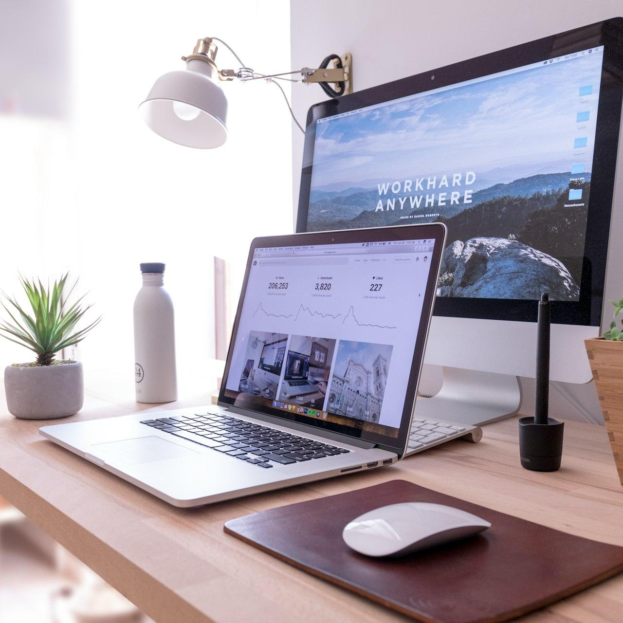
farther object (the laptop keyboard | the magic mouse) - the laptop keyboard
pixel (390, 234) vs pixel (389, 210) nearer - pixel (390, 234)
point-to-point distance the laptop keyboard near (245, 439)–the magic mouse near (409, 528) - 0.283 m
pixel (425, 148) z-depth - 1.144 m
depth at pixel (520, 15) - 1.268 m
